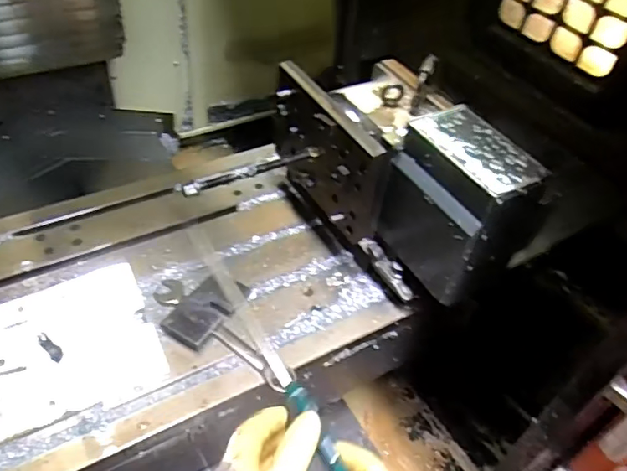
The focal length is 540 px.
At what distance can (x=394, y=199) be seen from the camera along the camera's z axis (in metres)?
0.93

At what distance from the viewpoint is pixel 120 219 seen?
106.2 cm

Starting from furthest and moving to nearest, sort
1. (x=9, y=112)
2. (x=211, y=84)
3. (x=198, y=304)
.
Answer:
(x=211, y=84)
(x=9, y=112)
(x=198, y=304)

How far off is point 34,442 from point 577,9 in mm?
1473

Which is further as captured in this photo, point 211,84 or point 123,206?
point 211,84

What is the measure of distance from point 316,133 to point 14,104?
1008mm

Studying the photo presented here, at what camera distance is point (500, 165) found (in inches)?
30.30

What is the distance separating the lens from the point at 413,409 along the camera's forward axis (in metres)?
1.30

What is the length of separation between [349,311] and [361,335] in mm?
48

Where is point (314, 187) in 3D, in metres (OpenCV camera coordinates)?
(0.001, -0.088, 0.994)

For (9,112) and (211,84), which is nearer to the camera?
(9,112)

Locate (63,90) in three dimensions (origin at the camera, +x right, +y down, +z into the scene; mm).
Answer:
(-715, -415, 1530)

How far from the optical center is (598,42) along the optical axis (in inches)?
52.69

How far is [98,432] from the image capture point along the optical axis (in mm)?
766

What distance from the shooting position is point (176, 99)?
1.70 meters

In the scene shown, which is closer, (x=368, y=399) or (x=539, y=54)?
(x=368, y=399)

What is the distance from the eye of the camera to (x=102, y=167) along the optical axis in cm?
170.7

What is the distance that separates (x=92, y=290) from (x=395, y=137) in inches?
20.93

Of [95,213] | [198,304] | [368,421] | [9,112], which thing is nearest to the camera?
[198,304]

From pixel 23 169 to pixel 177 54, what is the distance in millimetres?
571

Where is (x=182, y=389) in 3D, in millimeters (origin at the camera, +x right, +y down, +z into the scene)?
(-203, 237, 830)

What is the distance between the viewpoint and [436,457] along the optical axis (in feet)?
4.04

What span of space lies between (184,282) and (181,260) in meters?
0.05
